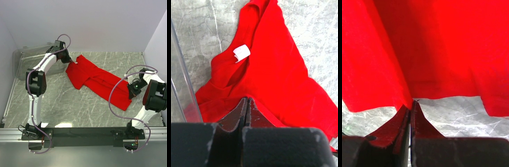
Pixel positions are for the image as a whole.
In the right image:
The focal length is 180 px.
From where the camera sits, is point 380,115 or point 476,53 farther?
point 380,115

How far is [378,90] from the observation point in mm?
187

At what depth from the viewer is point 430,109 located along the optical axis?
0.609 ft

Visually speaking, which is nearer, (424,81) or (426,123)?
(426,123)

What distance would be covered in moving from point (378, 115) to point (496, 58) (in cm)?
16.0

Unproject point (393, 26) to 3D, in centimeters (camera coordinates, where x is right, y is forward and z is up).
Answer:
(-2.5, 13.6, 4.4)

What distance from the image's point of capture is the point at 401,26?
5.27 inches

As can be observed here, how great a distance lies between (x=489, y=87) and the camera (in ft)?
0.450

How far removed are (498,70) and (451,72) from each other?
0.036 metres

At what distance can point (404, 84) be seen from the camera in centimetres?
15.4

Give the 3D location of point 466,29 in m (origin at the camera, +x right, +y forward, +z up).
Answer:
(0.028, 0.119, 0.037)

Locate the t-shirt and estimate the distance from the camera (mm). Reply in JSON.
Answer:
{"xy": [450, 31], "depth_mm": 125}

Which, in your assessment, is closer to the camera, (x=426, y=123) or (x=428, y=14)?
(x=426, y=123)

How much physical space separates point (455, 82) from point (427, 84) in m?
0.026

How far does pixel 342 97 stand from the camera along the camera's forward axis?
0.211m

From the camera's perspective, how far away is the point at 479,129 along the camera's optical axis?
181mm

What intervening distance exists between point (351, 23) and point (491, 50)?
114mm

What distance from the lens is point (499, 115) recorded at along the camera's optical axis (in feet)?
0.485
